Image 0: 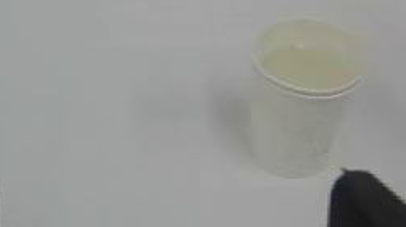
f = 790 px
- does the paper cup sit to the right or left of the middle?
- Right
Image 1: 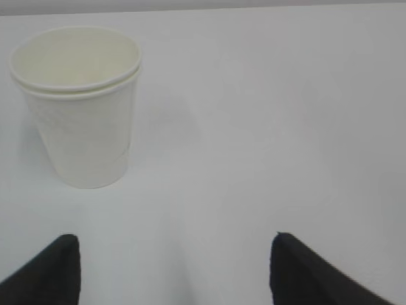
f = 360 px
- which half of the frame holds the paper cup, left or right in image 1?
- Left
